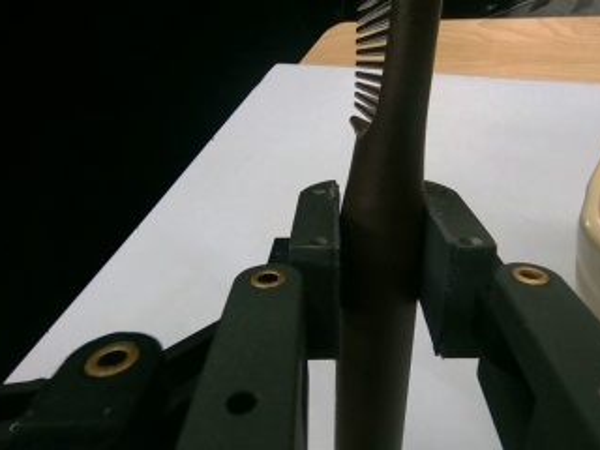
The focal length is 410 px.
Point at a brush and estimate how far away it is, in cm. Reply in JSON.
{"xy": [398, 23], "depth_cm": 8.3}
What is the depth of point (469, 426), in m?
0.202
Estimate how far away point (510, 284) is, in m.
0.072
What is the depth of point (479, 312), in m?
0.078
